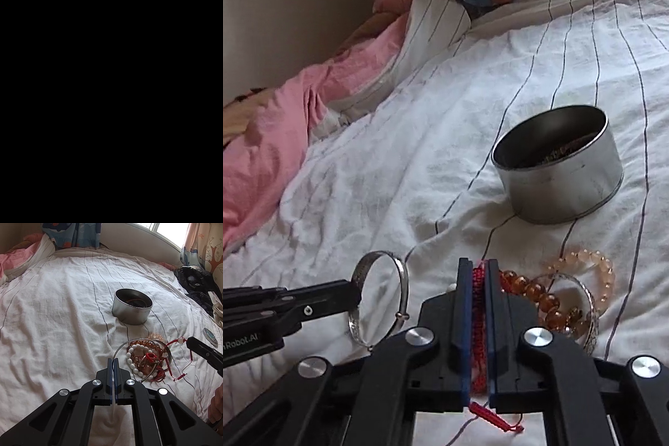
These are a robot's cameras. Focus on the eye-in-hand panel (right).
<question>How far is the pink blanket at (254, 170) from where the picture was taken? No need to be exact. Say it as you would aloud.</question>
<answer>Forty-four centimetres.</answer>
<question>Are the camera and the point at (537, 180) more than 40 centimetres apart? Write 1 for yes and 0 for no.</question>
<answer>0</answer>
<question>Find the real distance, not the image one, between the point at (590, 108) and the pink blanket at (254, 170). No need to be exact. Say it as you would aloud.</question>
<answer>Forty-four centimetres.</answer>
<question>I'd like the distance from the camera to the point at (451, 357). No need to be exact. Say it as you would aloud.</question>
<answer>Eight centimetres.</answer>
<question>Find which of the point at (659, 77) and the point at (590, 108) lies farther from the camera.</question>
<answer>The point at (659, 77).</answer>
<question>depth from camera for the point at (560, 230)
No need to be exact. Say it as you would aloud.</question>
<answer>Twenty-three centimetres.</answer>
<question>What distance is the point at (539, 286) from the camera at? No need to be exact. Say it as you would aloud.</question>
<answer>Twenty centimetres.</answer>
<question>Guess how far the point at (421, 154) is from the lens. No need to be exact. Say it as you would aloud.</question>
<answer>Thirty-six centimetres.</answer>
